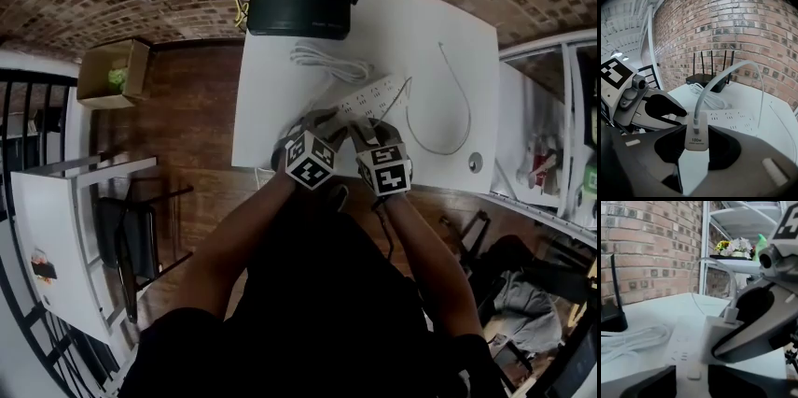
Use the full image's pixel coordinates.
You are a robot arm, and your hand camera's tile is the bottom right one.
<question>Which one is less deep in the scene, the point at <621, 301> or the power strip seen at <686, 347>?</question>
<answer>The power strip seen at <686, 347></answer>
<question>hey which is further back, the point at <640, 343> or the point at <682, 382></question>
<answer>The point at <640, 343></answer>
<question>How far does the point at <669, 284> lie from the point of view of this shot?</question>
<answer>About 60.8 cm</answer>
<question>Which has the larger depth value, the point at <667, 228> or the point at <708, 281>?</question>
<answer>The point at <708, 281></answer>
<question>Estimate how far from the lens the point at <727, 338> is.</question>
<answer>About 9.4 cm</answer>
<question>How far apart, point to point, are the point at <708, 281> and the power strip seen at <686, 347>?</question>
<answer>About 90.8 cm</answer>
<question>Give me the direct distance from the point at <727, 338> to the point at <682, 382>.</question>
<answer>About 7.0 cm</answer>
